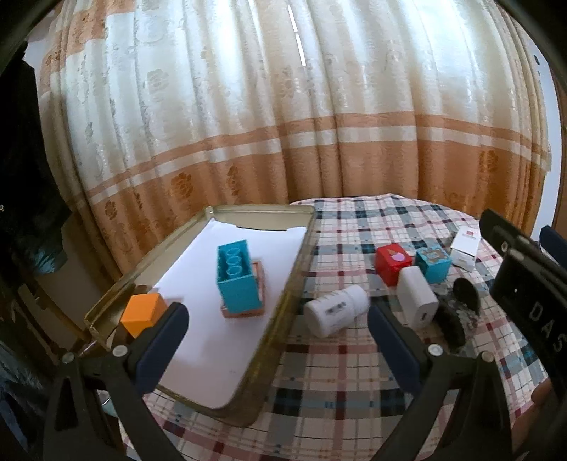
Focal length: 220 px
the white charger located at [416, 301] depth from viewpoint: 6.1 in
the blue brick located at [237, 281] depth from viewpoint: 6.8 in
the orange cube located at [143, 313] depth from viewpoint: 6.7 in
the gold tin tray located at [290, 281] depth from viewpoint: 7.2 in
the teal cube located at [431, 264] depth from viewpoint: 7.6 in
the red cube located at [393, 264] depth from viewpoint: 8.2 in
